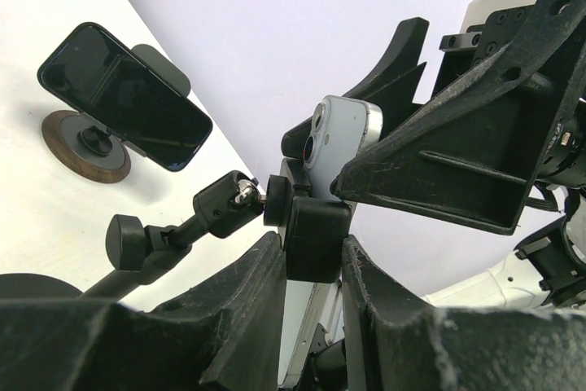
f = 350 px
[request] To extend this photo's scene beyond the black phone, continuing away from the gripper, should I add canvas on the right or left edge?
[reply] left
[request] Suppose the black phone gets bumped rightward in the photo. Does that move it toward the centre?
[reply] yes
